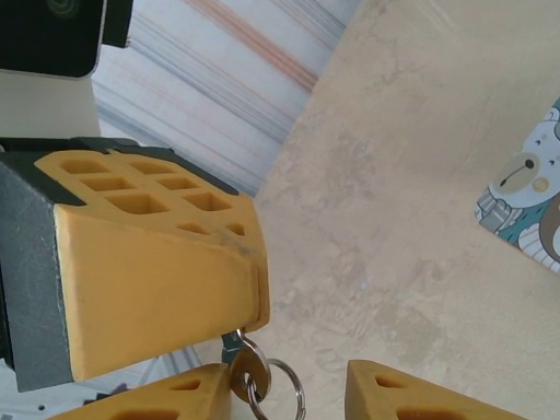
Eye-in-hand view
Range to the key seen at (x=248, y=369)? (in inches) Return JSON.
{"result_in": 3.5}
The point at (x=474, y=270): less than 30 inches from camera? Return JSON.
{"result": true}
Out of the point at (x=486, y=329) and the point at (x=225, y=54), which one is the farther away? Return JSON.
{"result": "point at (x=225, y=54)"}
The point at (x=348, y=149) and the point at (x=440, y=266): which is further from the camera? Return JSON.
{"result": "point at (x=348, y=149)"}
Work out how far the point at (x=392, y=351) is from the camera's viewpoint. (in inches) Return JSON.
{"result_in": 13.4}
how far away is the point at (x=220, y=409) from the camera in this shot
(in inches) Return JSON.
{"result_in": 3.1}
